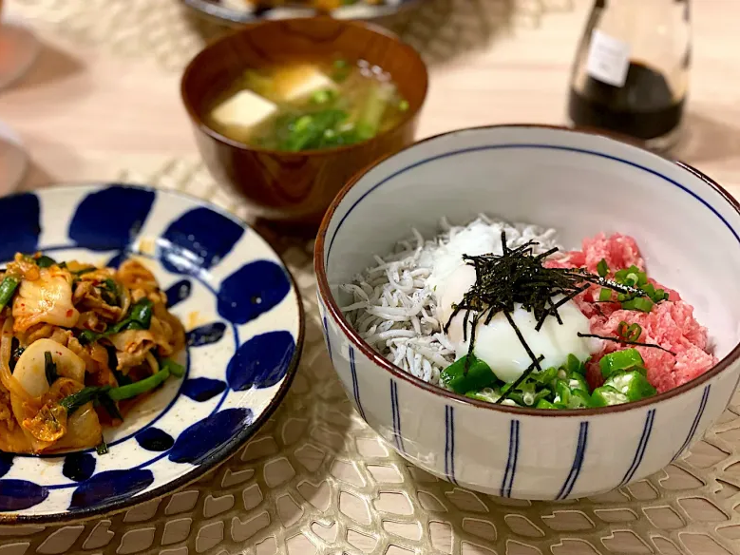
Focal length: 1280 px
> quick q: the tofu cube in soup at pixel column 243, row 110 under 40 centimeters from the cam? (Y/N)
N
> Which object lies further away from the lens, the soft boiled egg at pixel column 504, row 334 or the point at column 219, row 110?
point at column 219, row 110
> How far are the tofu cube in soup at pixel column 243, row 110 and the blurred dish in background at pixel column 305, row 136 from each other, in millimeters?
40
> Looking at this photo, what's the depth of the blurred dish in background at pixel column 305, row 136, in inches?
23.2
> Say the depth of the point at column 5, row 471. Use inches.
19.0
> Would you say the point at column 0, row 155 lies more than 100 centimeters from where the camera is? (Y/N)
N
